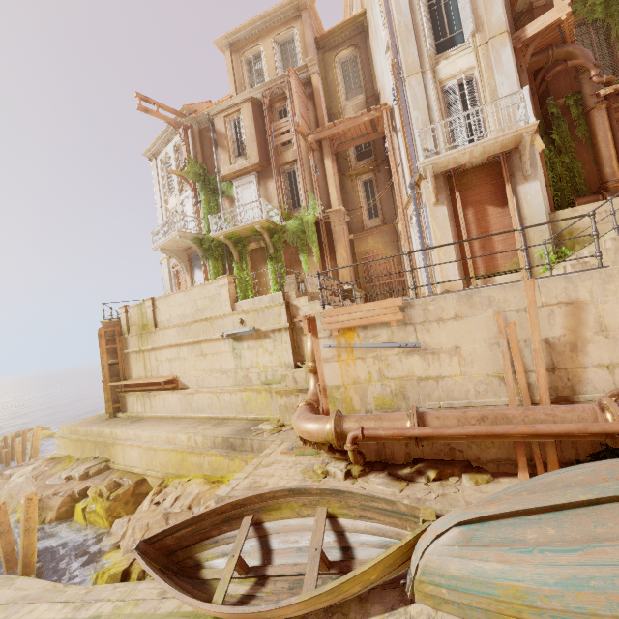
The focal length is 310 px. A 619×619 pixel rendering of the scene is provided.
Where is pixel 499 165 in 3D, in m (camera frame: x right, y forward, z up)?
(6.54, 10.65, 4.94)

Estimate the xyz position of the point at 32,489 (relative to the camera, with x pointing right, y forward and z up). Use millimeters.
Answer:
(-11191, 12500, -7285)

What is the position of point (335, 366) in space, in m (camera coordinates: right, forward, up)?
(0.56, 6.70, -1.23)

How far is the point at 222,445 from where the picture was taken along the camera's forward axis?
10070 mm

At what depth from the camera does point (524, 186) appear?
32.9ft

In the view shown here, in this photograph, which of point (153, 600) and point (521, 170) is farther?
point (521, 170)

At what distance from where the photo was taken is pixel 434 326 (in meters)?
6.00

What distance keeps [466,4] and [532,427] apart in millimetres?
14204

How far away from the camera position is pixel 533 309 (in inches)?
202

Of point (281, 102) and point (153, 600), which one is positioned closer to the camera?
point (153, 600)

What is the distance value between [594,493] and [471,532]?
1.35m

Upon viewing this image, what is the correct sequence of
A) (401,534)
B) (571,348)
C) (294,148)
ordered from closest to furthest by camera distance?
1. (401,534)
2. (571,348)
3. (294,148)

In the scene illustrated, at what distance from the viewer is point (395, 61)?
476 inches

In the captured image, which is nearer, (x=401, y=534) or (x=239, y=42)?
(x=401, y=534)

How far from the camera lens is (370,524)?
16.0ft

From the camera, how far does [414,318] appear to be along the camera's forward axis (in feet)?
20.1

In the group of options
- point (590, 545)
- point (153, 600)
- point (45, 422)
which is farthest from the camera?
point (45, 422)

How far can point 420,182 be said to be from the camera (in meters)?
11.6

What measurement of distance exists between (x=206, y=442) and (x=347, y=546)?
6.86 metres

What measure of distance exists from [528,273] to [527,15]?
45.7 feet

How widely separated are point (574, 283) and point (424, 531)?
4629 mm

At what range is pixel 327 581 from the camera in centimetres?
471

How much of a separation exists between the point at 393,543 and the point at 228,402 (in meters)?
8.89
